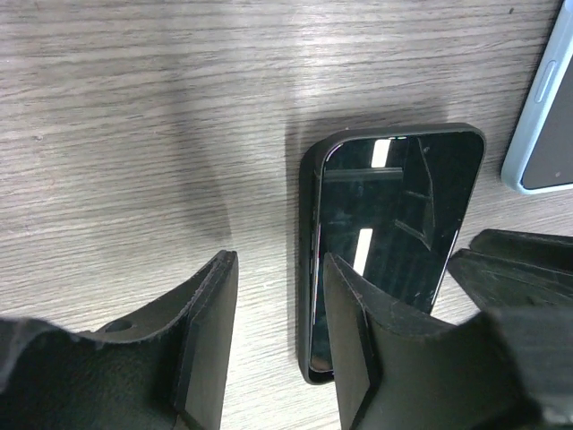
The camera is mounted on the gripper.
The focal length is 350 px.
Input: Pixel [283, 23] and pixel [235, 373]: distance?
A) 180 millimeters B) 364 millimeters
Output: A
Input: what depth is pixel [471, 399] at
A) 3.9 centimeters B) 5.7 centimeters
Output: A
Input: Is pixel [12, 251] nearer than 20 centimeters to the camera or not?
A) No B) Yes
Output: B
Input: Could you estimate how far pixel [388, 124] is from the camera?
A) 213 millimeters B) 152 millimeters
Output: B
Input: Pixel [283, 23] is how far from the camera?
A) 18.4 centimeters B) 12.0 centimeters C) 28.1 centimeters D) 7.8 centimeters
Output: B
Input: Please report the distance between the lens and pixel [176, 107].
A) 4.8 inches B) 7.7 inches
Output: A
